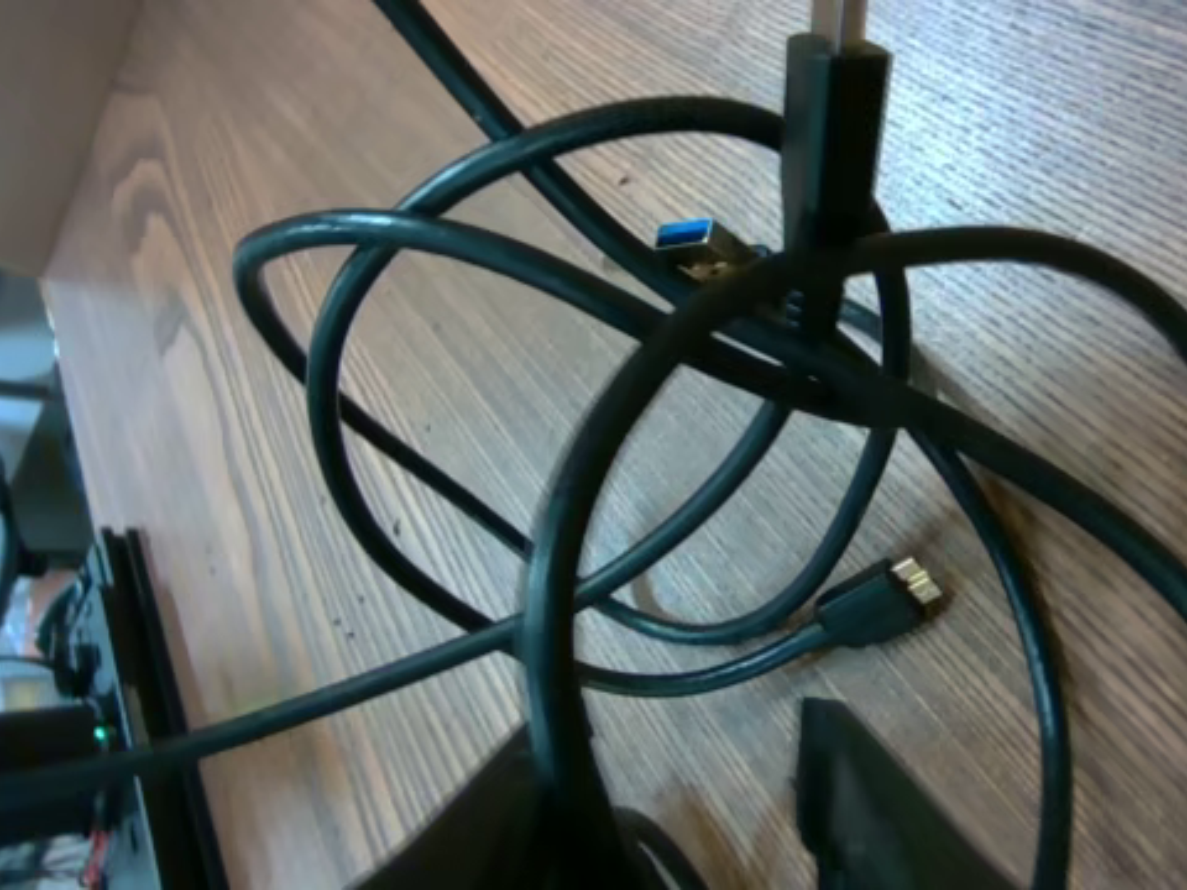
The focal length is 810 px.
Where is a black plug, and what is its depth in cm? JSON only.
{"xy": [881, 604], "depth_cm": 17.8}
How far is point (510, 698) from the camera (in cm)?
26.1
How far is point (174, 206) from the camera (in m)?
0.53
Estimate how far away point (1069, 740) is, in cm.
15.5
